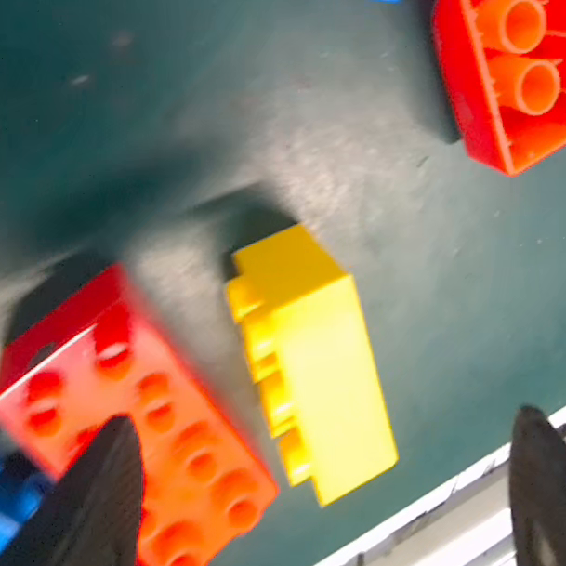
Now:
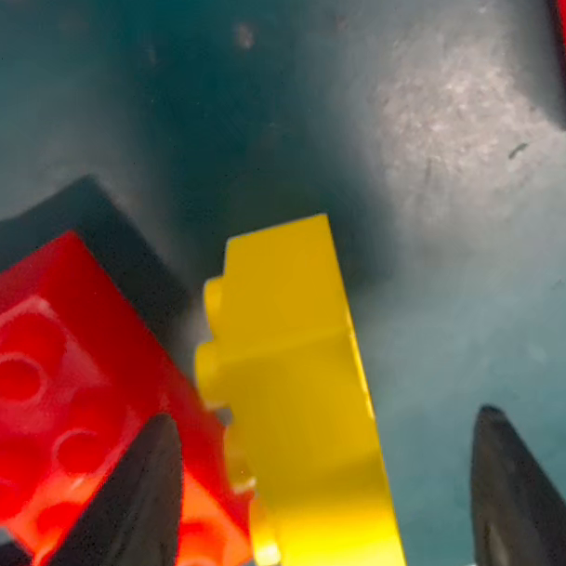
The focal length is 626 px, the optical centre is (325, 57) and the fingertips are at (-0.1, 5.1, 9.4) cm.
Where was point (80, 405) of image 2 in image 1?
[151, 383]
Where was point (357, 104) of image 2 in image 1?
[317, 141]
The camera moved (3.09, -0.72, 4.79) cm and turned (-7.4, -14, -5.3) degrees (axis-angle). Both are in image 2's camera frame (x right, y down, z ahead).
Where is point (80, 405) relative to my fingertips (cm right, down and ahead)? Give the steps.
Match in image 1: (151, 383)
Lens distortion: small
Corrected for the turn = (151, 383) rotated by (7.4, 14, 5.3) degrees = (290, 267)
Parallax in x = 290 - 80 = 210 px
Pixels from centre = 290 - 325 = -35 px
Depth = (focal length × move right - pixels from centre × move ahead) / parallax = (626 × 3.09 - (-35) × 4.79) / 210 = (1934.34 - (-167.65)) / 210 = 2101.99 / 210 = 10.0 cm
Right of the camera ≈ -3.9 cm
Down from the camera ≈ 5.2 cm
From the fingertips = (right, down, depth) - fingertips = (-3.9, 5.2, 10.0) - (-0.1, 5.1, 9.4) = (-3.8, 0.1, 0.6) cm
Between the fingers? maybe
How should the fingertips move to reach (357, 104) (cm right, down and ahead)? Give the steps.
Match in image 1: (317, 141)
Lens distortion: small
Corrected for the turn = (317, 141) rotated by (7.4, 14, 5.3) degrees = (468, 67)
Parallax in x = 468 - 357 = 111 px
Pixels from centre = 468 - 325 = 143 px
Depth = (focal length × move right - pixels from centre × move ahead) / parallax = (626 × 3.09 - 143 × 4.79) / 111 = (1934.34 - 684.97) / 111 = 1249.37 / 111 = 11.3 cm
Right of the camera = (x - centre x) × depth / focal length = (357 - 325) × 11.3 / 626 = 0.6 cm
Down from the camera = (y - centre y) × depth / focal length = (104 - 57) × 11.3 / 626 = 0.8 cm
From the fingertips = (right, down, depth) - fingertips = (0.6, 0.8, 11.3) - (-0.1, 5.1, 9.4) = (0.7, -4.3, 1.9) cm
Between the fingers? no
